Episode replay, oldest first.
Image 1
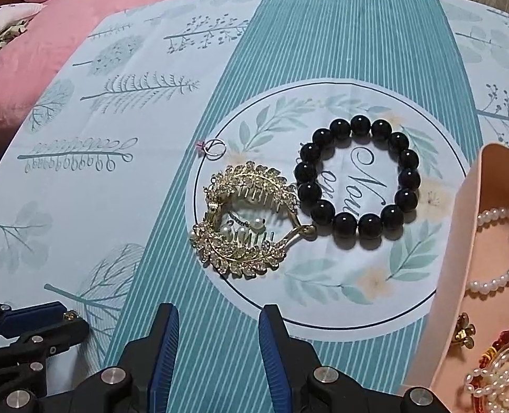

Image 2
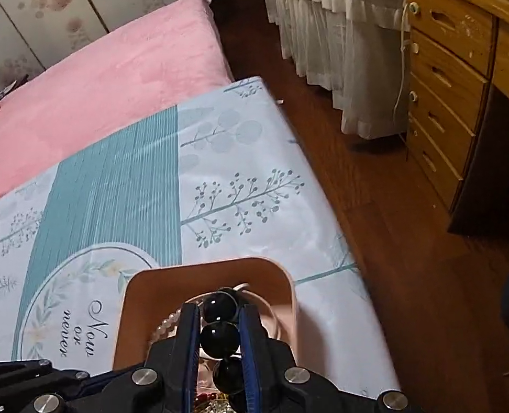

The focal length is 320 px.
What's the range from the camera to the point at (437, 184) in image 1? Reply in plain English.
I'd estimate 197 millimetres.
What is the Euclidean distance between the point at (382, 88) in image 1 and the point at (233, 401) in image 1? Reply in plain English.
Around 258 millimetres.
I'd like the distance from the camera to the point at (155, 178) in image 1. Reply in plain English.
It's about 246 millimetres away.
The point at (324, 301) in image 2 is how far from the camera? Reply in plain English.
Its depth is about 237 millimetres.
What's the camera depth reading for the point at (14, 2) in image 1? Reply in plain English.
It's 1229 millimetres away.
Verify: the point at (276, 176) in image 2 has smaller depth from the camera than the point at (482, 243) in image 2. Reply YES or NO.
YES
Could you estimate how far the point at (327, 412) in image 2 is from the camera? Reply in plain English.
Roughly 63 millimetres from the viewpoint.
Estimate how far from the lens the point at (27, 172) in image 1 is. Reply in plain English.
Around 300 millimetres.
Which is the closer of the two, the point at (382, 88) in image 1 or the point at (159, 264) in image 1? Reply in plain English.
Should be the point at (159, 264) in image 1.
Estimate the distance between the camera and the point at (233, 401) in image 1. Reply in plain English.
It's about 158 millimetres away.
